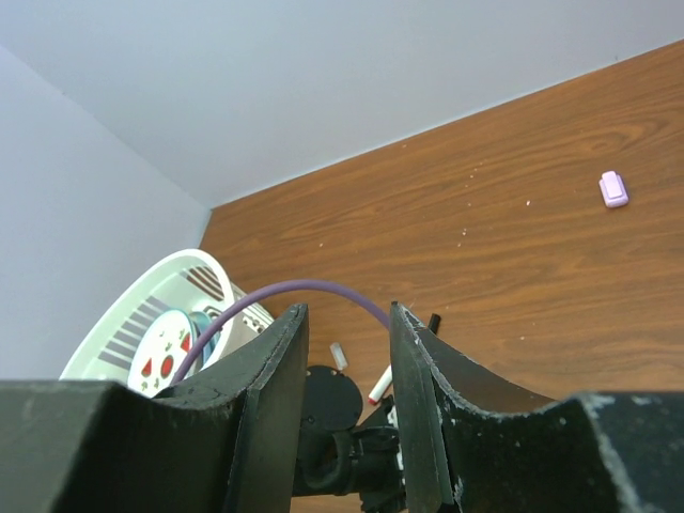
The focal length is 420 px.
the pink marker seen at column 383, row 384 depth value - 0.546 m.
sideways alignment to the pink marker seen at column 383, row 384 - Right: 0.043 m.
